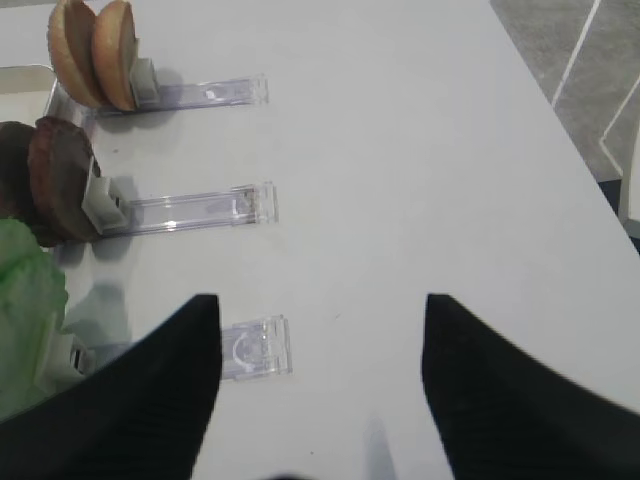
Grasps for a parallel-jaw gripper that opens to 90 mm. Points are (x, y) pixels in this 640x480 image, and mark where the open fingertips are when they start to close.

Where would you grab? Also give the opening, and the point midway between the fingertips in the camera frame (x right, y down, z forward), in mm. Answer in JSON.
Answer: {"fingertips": [[14, 184], [104, 170]], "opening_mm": 60, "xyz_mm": [-185, -33, 346]}

